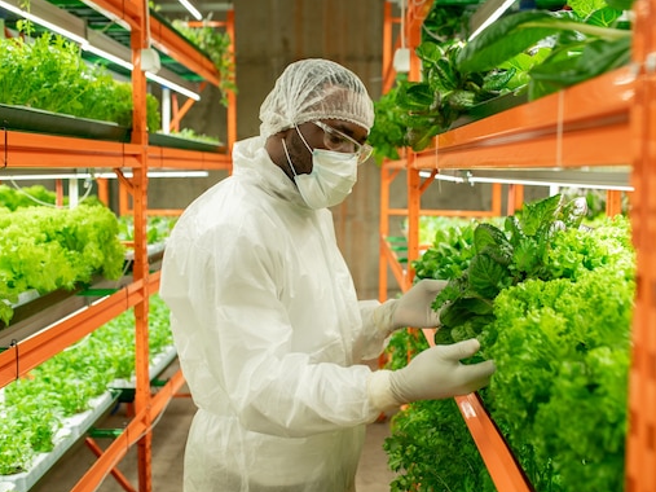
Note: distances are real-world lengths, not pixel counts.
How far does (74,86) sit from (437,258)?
2.06 m

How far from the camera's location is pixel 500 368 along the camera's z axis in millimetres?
1318

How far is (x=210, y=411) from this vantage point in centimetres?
251

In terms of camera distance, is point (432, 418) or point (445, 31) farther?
point (445, 31)

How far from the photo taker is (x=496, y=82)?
6.76 feet

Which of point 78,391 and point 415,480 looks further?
point 78,391

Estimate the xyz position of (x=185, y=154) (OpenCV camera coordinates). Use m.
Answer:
(-1.18, -0.75, 5.36)

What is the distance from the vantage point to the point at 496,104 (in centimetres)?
152

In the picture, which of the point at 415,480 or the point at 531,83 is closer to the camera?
the point at 531,83

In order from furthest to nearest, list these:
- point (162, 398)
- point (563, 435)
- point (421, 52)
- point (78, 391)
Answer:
point (162, 398)
point (78, 391)
point (421, 52)
point (563, 435)

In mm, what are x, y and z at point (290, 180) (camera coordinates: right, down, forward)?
(-145, -254, 2513)

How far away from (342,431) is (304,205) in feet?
2.96

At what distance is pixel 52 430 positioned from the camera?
3.38m

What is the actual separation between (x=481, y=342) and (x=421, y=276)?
1263 mm

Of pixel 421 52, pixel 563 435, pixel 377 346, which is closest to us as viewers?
pixel 563 435

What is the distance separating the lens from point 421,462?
242 cm

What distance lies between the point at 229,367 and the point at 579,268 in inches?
43.6

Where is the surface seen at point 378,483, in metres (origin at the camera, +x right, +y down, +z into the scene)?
(0.38, 1.78, 4.85)

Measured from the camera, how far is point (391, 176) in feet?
23.2

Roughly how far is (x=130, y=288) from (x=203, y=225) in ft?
6.27

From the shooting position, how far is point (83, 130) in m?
3.25

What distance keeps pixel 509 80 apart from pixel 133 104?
2.74m

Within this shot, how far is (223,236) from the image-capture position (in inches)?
85.3
